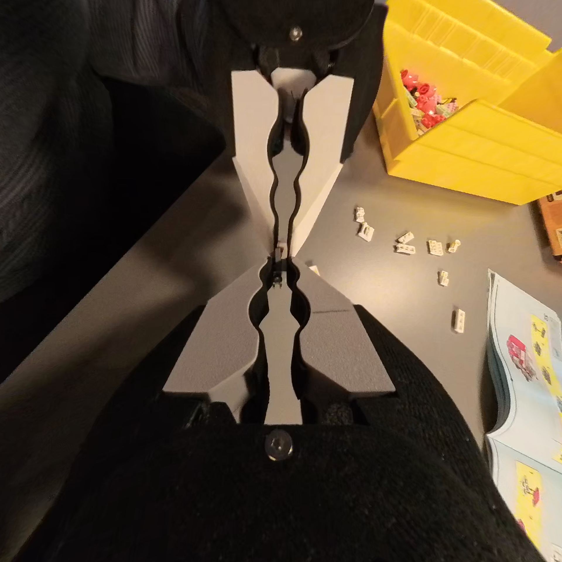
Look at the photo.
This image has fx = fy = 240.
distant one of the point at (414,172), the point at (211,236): the point at (414,172)
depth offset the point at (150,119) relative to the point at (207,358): 8in
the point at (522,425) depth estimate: 8in
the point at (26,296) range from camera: 8in
